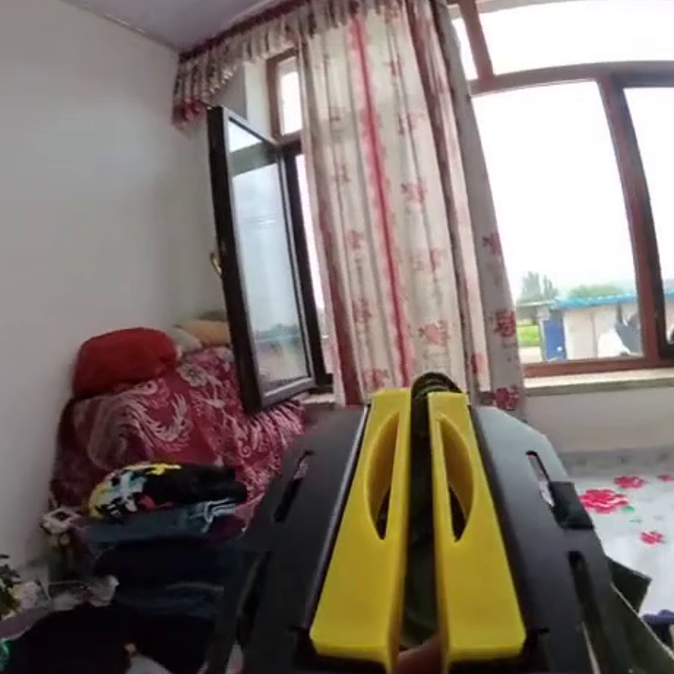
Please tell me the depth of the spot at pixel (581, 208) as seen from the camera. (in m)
2.05
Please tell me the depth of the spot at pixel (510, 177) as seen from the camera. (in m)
2.19
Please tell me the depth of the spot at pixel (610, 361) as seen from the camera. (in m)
2.03
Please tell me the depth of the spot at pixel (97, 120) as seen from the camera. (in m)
2.11
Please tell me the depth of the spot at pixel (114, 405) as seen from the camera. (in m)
1.68
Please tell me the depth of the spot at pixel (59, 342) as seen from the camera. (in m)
1.86
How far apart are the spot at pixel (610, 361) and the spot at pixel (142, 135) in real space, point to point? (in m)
3.20
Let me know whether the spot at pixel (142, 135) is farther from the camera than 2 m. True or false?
true
